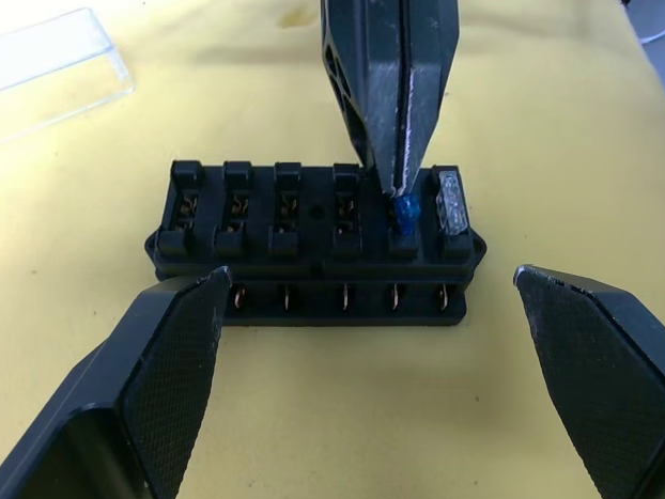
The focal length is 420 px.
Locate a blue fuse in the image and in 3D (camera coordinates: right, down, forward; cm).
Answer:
(406, 214), at (2.0, -0.9, 11.0)

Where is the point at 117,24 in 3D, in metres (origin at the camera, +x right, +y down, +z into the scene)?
(-0.109, -0.114, 0.206)

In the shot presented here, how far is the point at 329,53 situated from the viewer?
0.10 m

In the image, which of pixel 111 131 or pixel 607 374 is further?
pixel 111 131

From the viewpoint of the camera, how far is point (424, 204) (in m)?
0.12

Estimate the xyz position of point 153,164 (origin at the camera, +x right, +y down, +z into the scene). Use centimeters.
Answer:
(-7.0, -3.3, 16.0)

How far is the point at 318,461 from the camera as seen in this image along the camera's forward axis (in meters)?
0.11

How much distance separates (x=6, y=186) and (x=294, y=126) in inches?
4.44

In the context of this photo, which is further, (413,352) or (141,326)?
(413,352)

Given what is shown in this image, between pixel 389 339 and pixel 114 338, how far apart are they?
80 millimetres

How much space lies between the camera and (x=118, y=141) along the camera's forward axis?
0.17m

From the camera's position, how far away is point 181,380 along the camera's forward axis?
75mm

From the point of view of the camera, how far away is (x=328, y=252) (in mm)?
114

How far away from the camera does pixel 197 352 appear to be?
82 millimetres

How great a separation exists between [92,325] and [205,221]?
5.0 cm

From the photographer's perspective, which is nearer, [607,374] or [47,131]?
[607,374]

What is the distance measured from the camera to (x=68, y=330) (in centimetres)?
12.7

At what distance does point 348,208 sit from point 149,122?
104 mm
